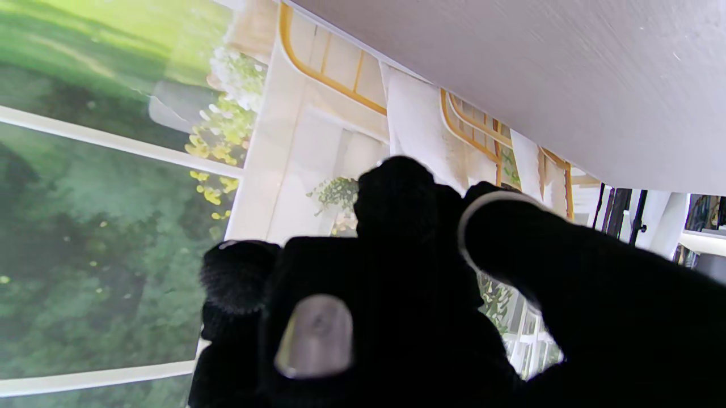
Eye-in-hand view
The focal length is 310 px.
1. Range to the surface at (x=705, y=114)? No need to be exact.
360 millimetres
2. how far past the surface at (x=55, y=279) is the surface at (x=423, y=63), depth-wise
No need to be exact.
153 millimetres
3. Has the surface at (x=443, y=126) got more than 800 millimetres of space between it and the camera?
no
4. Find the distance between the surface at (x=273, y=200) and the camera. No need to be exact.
369 millimetres
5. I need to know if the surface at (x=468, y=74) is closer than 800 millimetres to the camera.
yes
